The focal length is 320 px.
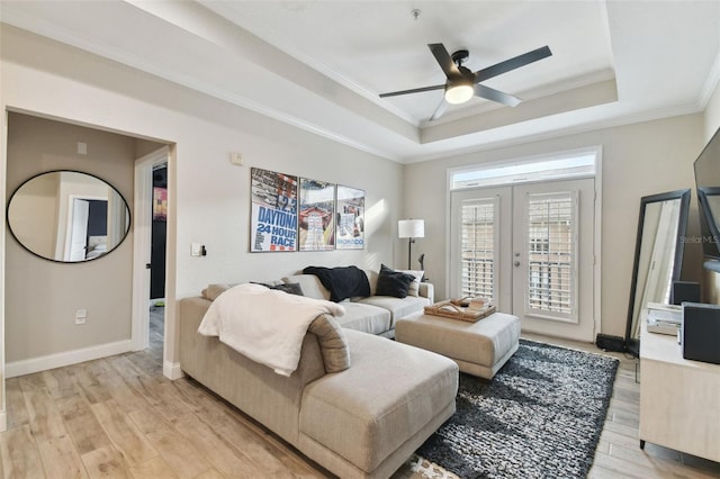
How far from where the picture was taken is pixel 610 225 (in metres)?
3.72

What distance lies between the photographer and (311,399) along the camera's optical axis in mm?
1638

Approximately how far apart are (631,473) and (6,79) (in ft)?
14.4

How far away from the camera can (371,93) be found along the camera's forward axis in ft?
12.0

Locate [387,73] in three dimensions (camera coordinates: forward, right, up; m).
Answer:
(3.26, 0.28, 1.71)

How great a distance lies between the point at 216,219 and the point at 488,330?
8.92 ft

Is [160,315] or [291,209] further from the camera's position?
[160,315]

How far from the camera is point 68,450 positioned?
1.84 meters

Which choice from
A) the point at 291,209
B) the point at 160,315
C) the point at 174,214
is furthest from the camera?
the point at 160,315

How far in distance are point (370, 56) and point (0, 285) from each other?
3224mm

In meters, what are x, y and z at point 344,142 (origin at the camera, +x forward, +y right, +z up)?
(4.46, -0.21, 1.38)

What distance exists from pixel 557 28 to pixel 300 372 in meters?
3.20

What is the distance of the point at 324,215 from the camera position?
416 centimetres

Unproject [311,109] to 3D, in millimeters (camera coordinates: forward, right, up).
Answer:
(3445, -535, 1421)

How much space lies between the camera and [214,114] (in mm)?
3031

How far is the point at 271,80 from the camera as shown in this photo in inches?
111

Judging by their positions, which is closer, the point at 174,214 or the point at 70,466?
the point at 70,466

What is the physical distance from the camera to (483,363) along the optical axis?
262cm

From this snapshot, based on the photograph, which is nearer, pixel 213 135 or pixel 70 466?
pixel 70 466

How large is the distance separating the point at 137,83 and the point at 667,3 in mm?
3688

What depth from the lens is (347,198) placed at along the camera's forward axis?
452 cm

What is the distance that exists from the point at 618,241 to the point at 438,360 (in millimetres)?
3112

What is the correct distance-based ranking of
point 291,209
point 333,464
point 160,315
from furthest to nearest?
point 160,315 → point 291,209 → point 333,464
